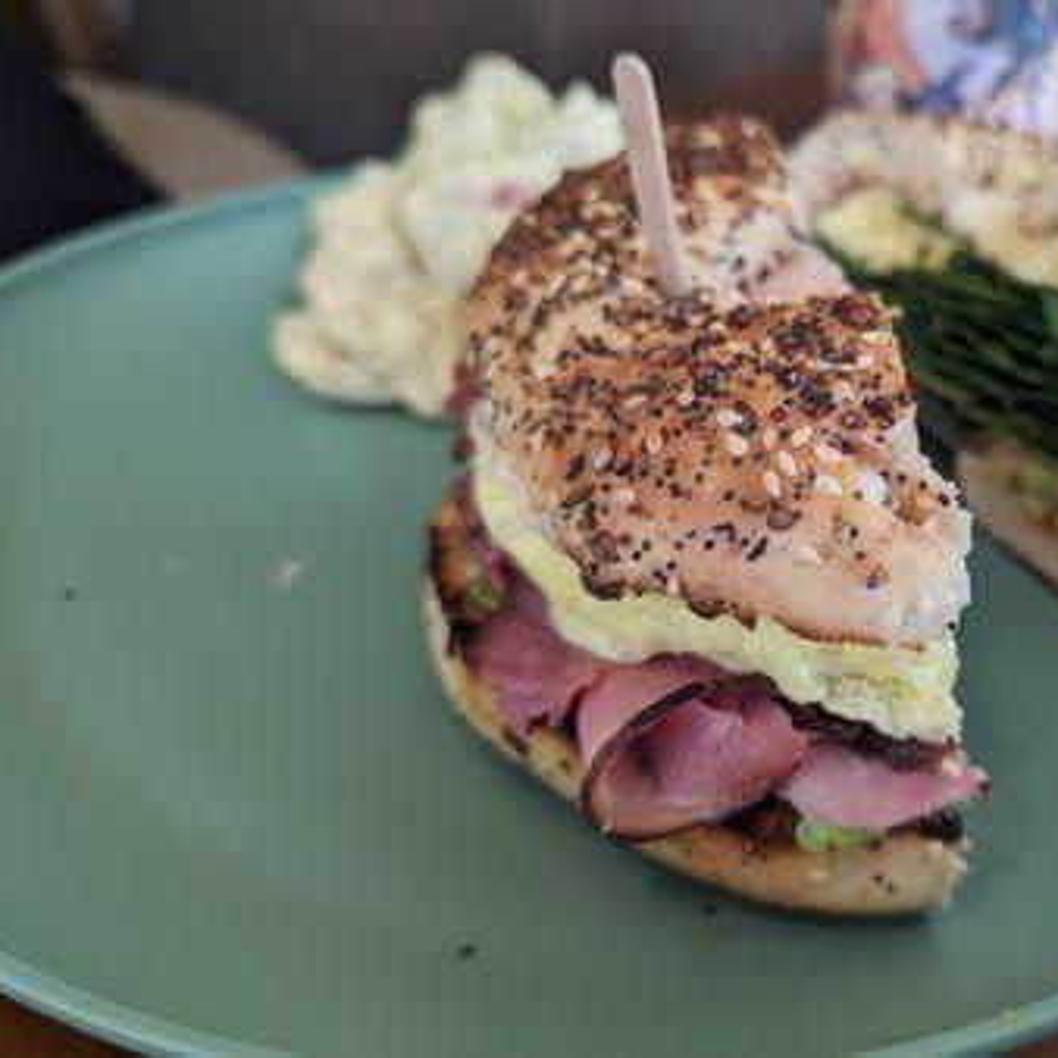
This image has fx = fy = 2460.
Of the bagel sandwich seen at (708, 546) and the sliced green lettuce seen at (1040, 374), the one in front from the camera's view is the bagel sandwich.
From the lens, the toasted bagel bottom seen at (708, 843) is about 34.8 centimetres away.
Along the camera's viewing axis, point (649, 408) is 34.9 centimetres out.
